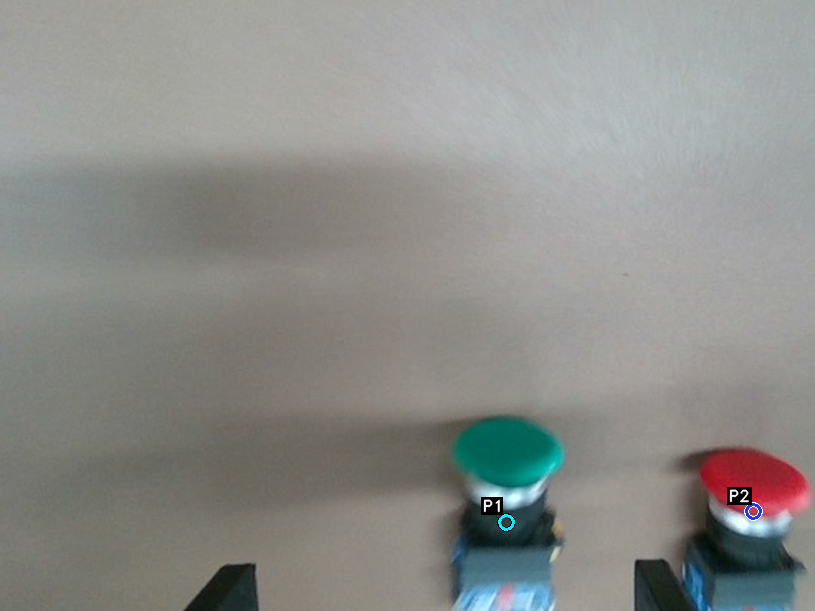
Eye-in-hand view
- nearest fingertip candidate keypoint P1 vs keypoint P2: keypoint P1
